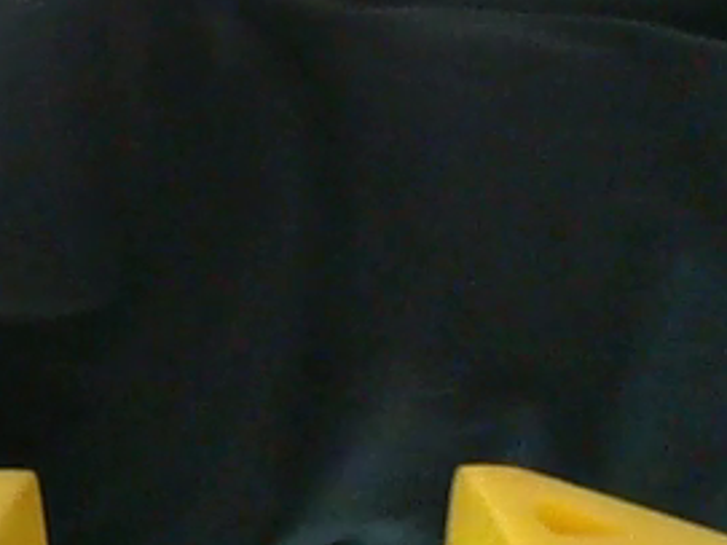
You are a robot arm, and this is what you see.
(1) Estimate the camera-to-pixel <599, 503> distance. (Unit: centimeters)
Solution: 8.7 centimetres.
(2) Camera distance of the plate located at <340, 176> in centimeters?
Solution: I can't see the plate here.
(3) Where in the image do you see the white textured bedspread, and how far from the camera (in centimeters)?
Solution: I can't tell, because I don't see any white textured bedspread.
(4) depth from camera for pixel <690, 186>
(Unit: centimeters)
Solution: 23.5 centimetres.
